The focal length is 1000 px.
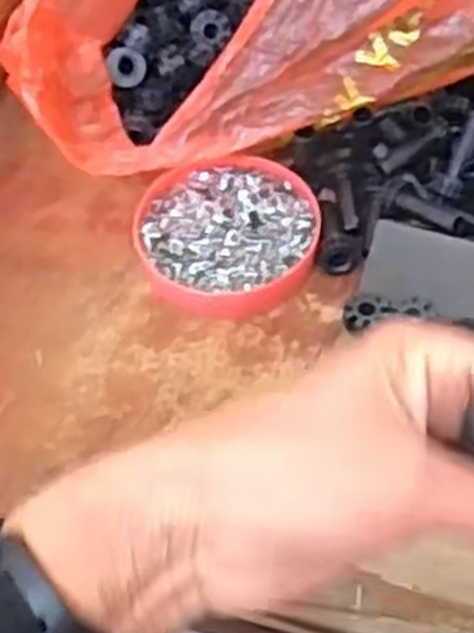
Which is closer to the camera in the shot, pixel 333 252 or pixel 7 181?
pixel 333 252

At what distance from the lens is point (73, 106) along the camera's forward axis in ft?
1.55

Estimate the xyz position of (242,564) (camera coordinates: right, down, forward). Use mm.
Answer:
(2, 65, 261)

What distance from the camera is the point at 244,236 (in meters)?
0.45

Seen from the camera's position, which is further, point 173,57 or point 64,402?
point 173,57

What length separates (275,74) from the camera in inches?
17.30

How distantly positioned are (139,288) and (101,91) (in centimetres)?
10.4

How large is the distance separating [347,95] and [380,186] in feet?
0.14

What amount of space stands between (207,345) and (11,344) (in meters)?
0.08

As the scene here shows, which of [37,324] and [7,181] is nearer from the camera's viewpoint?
[37,324]

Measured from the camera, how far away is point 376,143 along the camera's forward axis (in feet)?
1.52

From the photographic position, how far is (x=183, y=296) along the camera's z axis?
17.13 inches

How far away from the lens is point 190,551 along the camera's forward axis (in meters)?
0.26

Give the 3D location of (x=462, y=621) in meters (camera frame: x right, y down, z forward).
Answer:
(0.080, 0.108, 0.351)

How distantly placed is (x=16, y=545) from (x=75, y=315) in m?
0.19

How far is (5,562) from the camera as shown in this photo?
25.8 cm

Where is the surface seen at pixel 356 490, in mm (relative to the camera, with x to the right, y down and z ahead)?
(30, 43, 246)

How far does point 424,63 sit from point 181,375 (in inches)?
6.96

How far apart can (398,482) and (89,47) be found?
31.1 cm

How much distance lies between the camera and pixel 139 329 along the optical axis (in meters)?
0.43

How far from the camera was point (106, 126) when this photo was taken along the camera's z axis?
1.563 ft
